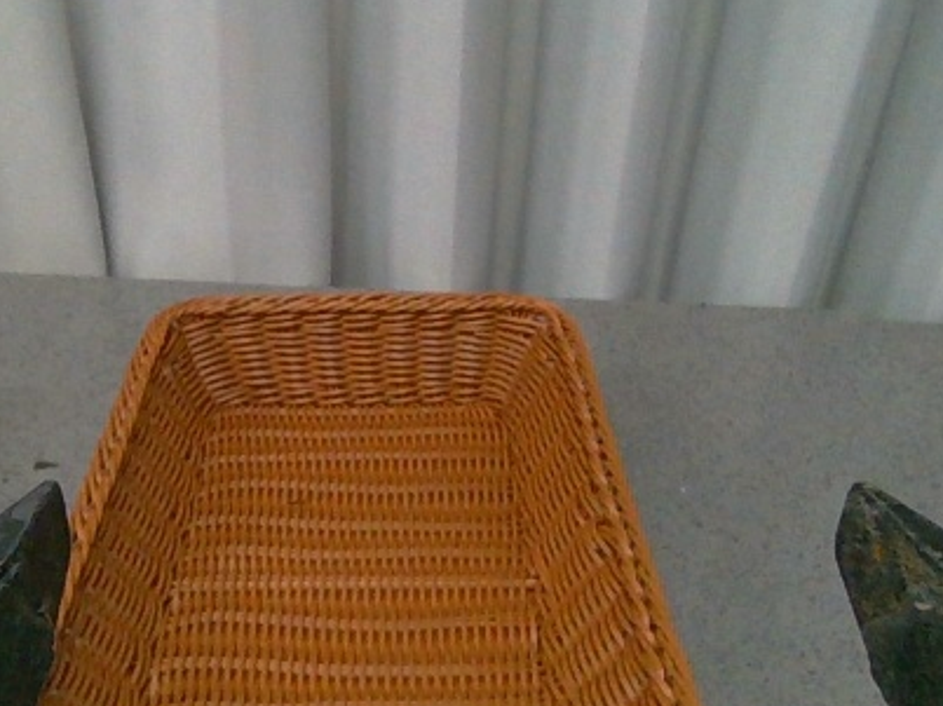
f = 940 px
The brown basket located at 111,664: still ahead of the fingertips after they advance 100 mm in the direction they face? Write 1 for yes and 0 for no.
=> 1
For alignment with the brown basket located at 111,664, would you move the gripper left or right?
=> Left.
